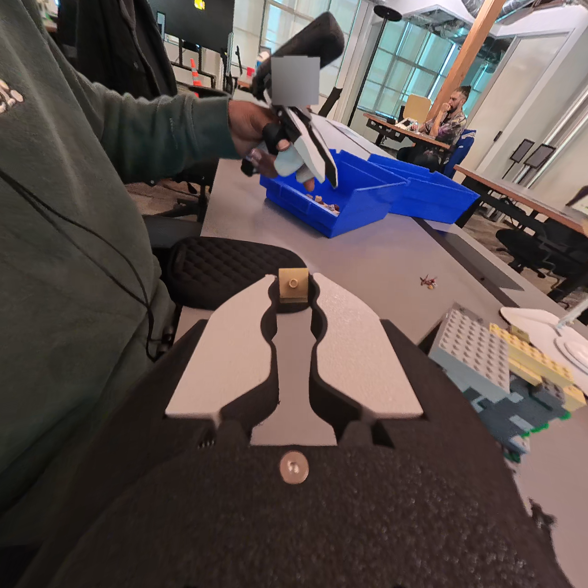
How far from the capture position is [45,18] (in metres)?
2.48

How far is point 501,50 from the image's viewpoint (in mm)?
4527

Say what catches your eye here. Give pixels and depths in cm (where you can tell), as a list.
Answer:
- open blue bin (334, 206)
- green-sleeved person (63, 222): 15.5 cm
- small tan one-stud brick (293, 286): 13.0 cm

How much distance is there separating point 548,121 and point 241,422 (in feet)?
20.47

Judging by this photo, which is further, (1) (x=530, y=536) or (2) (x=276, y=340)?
(2) (x=276, y=340)

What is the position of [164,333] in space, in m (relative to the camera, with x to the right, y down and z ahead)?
(-0.125, 0.038, 0.237)

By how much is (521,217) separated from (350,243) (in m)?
1.88

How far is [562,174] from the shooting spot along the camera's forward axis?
377.6cm

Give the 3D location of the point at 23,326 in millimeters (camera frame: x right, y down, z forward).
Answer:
(-136, 16, 124)

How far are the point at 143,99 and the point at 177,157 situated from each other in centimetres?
8.4

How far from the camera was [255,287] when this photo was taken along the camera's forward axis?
11.4cm

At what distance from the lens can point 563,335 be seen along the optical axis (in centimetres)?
43.1

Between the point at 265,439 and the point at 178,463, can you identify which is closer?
the point at 178,463

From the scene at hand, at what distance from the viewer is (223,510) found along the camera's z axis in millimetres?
44

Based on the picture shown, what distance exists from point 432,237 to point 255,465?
732 millimetres

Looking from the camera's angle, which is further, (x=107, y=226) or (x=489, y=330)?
(x=489, y=330)

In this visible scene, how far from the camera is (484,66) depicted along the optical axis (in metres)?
4.82

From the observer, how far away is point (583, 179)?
139.76 inches
